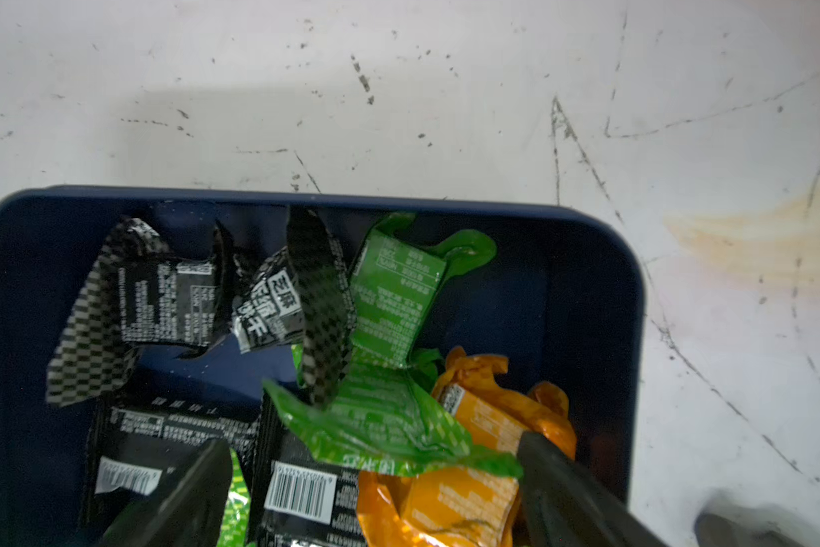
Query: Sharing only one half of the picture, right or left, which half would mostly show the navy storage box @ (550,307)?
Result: right
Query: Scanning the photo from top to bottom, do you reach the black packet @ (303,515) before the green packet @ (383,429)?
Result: no
